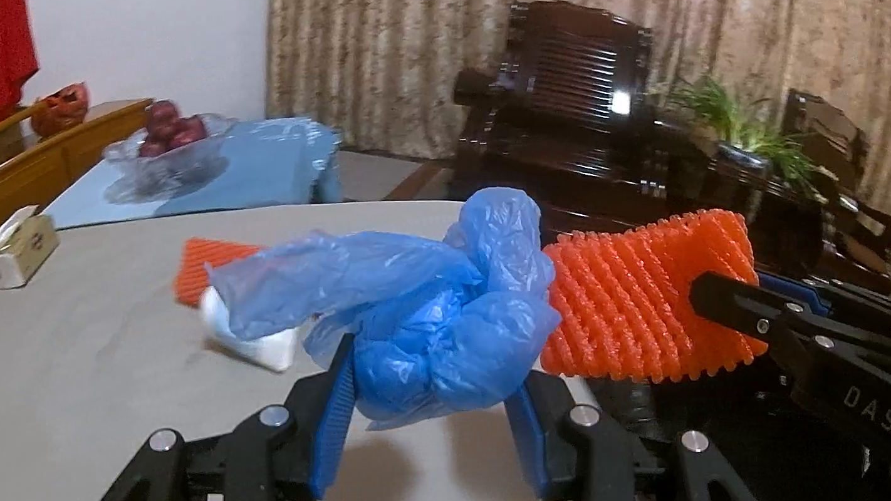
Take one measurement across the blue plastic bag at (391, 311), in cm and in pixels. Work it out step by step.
Real span ~ 5.6 cm
Edges: (371, 232), (419, 419)
Span in pixels = sqrt((419 - 371)**2 + (419 - 232)**2) = 193 px
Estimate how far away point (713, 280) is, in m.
0.117
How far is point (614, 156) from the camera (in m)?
1.463
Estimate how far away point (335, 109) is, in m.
2.235
